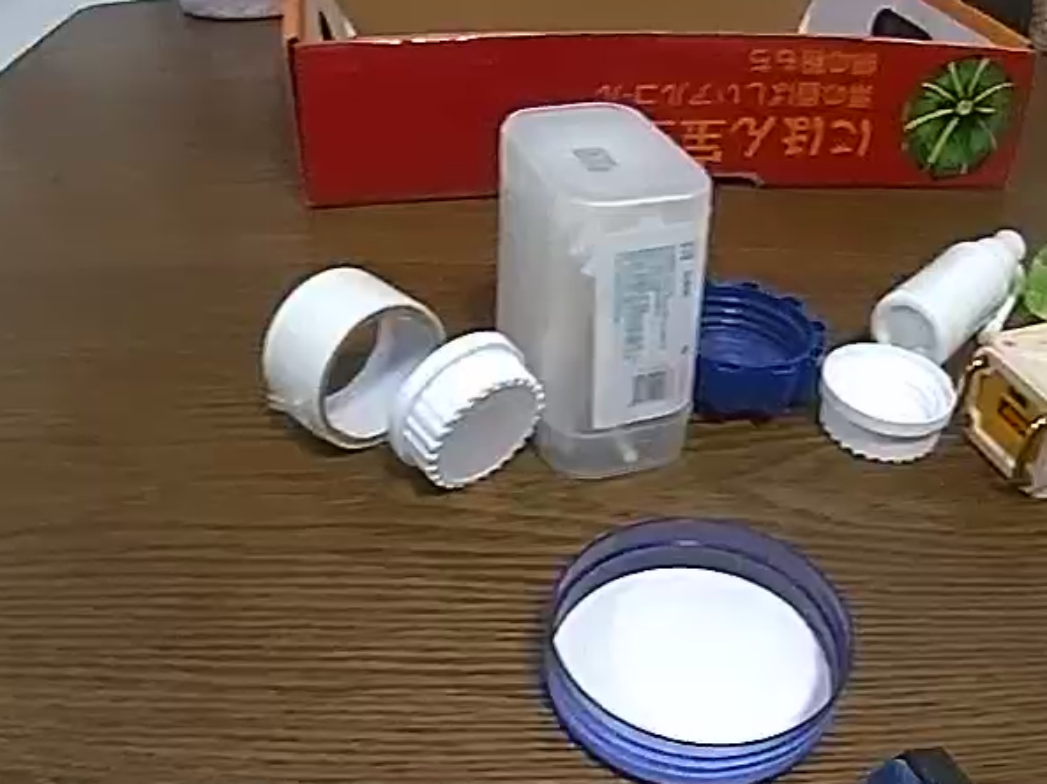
1. Can the hand, opened 9 cm, get around the white ridged cap located at [468, 408]? Yes or no?
yes
2. Which lies at a shorter distance from the camera: the small white bottle located at [604, 202] or the red cardboard box?
the small white bottle
